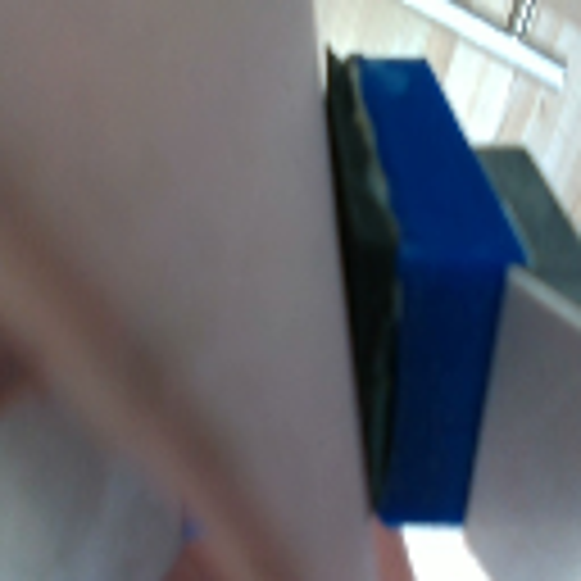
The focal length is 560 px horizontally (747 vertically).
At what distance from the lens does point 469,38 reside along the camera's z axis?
23.88 inches

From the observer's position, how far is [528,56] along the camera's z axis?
611 millimetres

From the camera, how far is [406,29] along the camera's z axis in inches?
23.81

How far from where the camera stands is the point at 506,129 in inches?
24.74

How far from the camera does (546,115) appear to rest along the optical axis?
626 mm

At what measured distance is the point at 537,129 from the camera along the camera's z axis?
629 millimetres

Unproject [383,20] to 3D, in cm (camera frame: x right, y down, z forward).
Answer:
(9.8, -21.5, 60.3)

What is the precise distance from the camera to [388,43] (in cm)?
60.8

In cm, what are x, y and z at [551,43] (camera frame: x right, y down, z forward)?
(28.0, -19.8, 60.8)

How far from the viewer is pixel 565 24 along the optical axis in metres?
0.605

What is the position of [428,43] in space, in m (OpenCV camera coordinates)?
(0.148, -0.198, 0.608)

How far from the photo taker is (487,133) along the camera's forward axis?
0.630 metres
